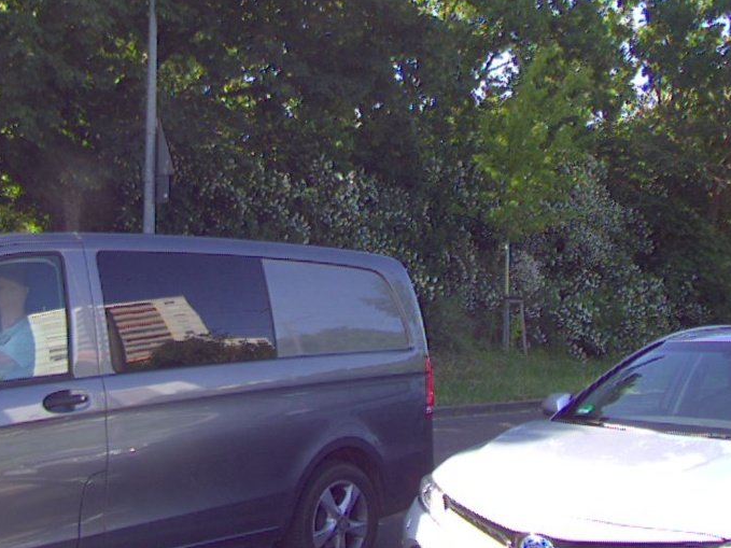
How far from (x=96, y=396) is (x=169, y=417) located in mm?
409

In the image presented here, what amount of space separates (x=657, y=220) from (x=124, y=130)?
21.3m

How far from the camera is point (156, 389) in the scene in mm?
4979

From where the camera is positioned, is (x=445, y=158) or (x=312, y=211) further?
(x=445, y=158)

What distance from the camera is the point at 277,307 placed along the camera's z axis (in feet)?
18.5

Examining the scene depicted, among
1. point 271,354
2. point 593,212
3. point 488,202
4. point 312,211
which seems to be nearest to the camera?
point 271,354

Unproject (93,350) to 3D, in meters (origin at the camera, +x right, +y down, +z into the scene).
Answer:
(-1.25, 0.34, 4.79)

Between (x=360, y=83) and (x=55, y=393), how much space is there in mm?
11497

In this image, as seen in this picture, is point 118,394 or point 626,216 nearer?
point 118,394

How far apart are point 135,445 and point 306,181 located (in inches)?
667

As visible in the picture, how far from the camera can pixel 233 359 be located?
213 inches

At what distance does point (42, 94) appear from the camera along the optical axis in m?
13.7

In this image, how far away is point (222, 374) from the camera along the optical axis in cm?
533

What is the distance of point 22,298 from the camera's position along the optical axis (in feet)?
16.2

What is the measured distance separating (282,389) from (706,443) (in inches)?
82.5

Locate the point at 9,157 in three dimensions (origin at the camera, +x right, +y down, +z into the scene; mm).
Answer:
(-5240, -1667, 15178)

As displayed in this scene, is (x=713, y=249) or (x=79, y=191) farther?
(x=713, y=249)

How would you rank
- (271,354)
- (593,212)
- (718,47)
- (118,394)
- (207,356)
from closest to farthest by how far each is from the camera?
1. (118,394)
2. (207,356)
3. (271,354)
4. (593,212)
5. (718,47)

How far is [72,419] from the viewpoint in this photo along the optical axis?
4.62 metres

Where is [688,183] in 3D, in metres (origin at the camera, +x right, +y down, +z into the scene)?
(9.53, -2.61, 34.83)

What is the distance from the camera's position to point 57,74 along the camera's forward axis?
13.4 m

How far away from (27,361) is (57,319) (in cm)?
32

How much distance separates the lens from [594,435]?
4882 mm
